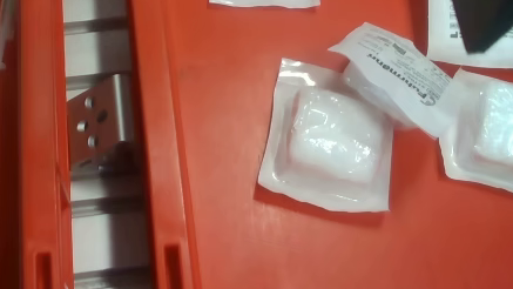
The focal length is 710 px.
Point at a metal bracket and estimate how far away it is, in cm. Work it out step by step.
Location: (99, 114)
Edges: (98, 83), (103, 168)
Apparent size = sqrt((103 - 98)^2 + (168 - 83)^2) = 85 px
Actual size ≈ 4.8 cm
Distance = focal length * actual size / apparent size = 710 * 4.8 / 85 = 40.1 cm
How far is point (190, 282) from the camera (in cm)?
30.9
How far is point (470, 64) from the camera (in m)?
0.429
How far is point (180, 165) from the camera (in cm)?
33.6
